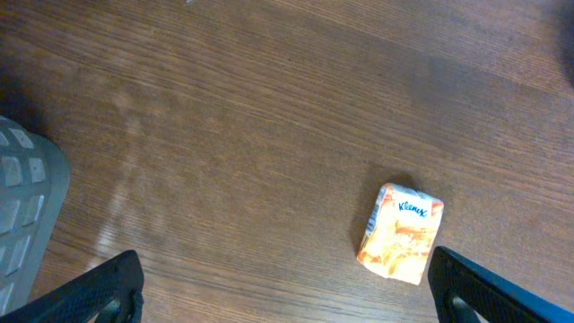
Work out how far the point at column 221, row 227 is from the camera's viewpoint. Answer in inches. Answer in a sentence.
Its depth is about 10.5in.

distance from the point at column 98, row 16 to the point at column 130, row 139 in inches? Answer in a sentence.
They're about 4.5in apart.

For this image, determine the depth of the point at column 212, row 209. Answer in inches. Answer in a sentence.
The camera is 10.4in from the point at column 212, row 209.

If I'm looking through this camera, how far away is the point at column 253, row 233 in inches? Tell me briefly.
Somewhere near 10.5in.

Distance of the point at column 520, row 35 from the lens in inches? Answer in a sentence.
I'd say 10.9in.

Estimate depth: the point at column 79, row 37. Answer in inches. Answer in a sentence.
I'd estimate 10.1in.

